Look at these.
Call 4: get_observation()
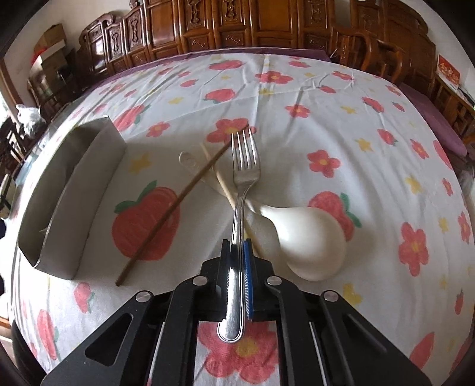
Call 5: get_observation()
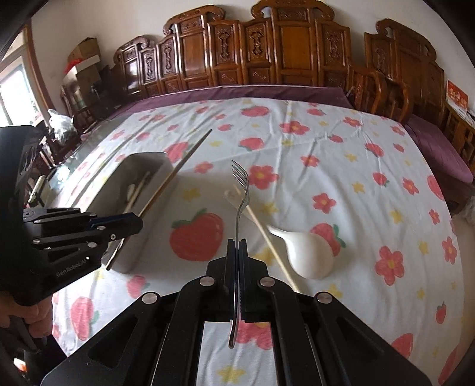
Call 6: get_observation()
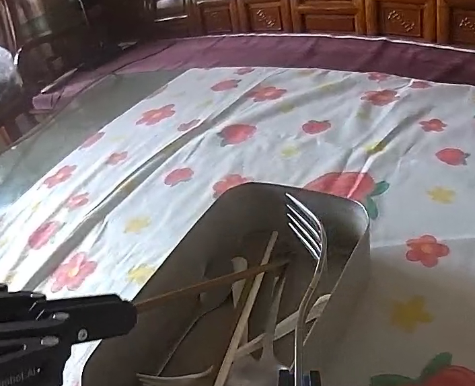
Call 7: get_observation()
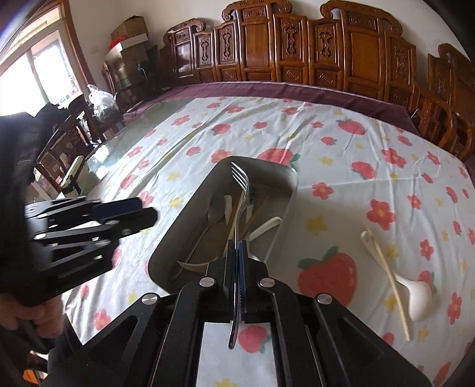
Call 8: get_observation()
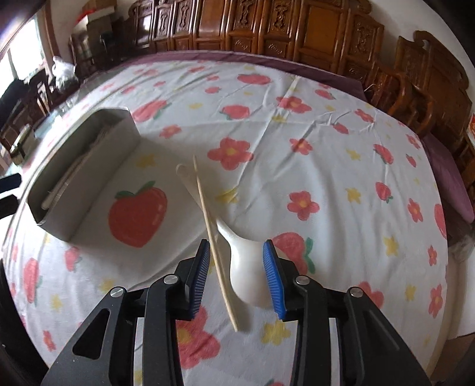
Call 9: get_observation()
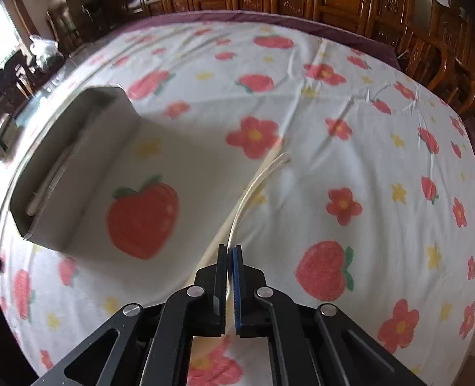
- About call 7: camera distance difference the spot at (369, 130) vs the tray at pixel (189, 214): 11.4 cm
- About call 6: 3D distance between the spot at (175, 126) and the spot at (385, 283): 40.6 cm
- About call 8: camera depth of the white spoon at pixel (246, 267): 13.8 cm
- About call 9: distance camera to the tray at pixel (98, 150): 17.9 cm
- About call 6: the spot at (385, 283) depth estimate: 28.8 cm
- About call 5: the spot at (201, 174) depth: 32.2 cm
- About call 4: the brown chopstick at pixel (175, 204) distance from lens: 16.2 cm
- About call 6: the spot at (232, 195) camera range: 33.4 cm
